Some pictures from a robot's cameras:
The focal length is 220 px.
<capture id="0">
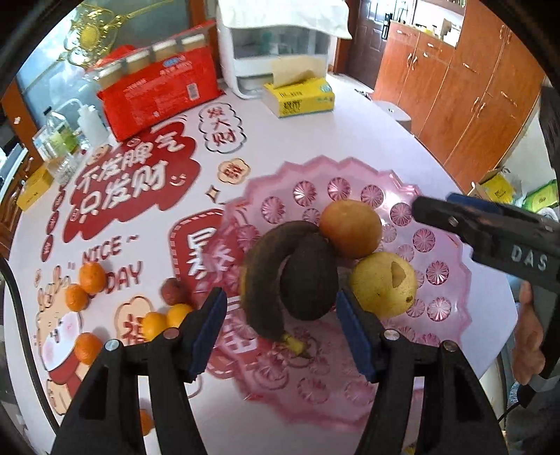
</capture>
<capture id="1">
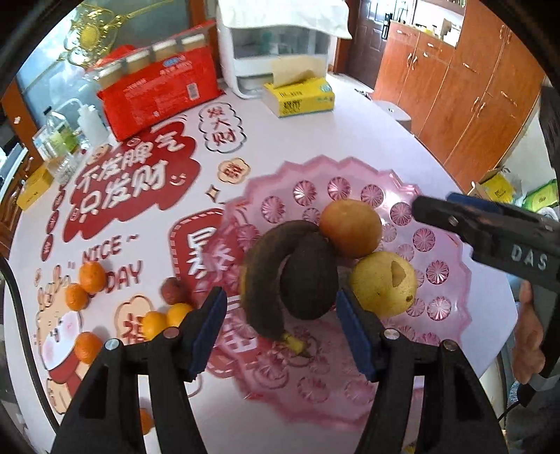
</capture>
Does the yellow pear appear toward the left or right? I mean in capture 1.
Right.
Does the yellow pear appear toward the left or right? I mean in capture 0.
Right.
